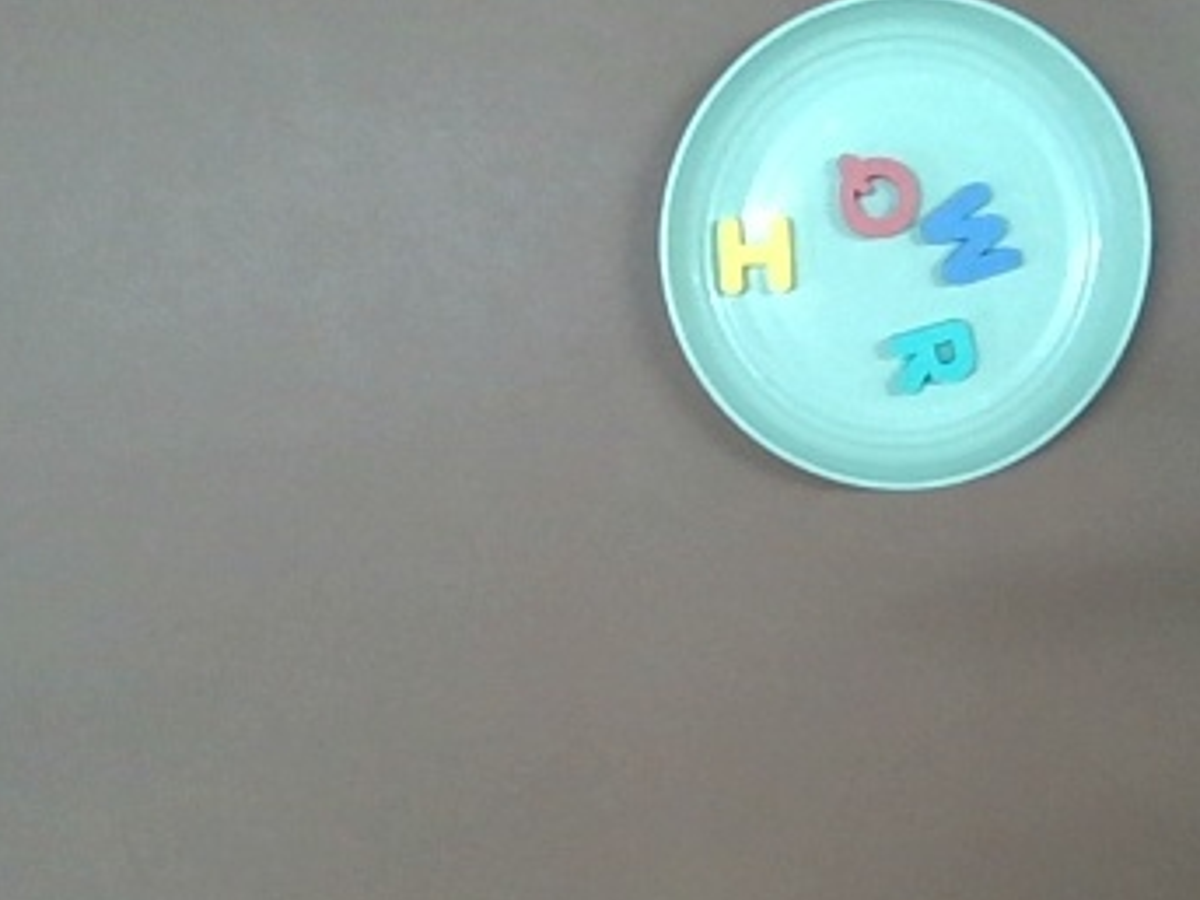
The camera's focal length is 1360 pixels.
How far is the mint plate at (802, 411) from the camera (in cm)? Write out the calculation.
Actual size ~ 20.1 cm
Edges: (659, 241), (1152, 241)
Size in pixels = 1152 - 659 = 493 px
Depth = focal length * actual size / size in pixels = 1360 * 20.1 / 493 = 55.4 cm
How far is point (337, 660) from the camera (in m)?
0.617
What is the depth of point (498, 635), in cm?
61.3
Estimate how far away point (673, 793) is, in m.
0.625
